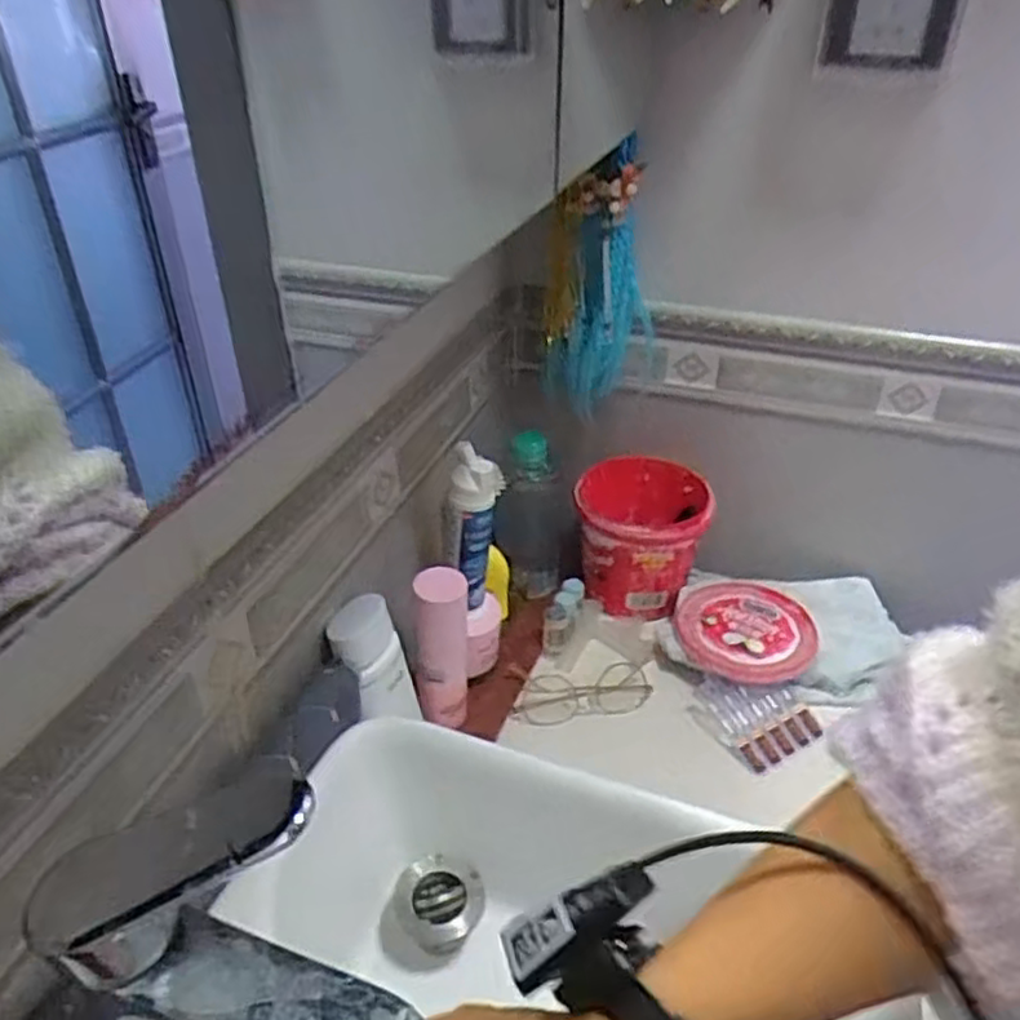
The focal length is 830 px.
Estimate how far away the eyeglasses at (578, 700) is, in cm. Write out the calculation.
Endpoints: (511, 711), (652, 687)
True size ≈ 13.1 cm
Size in pixels = sqrt((652 - 511)^2 + (711 - 687)^2) = 143 px
Depth = focal length * true size / size in pixels = 830 * 13.1 / 143 = 76.0 cm
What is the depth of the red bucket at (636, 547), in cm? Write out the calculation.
Endpoints: (646, 456), (646, 621)
True size ≈ 16.9 cm
Size in pixels = 621 - 456 = 165 px
Depth = focal length * true size / size in pixels = 830 * 16.9 / 165 = 85.0 cm
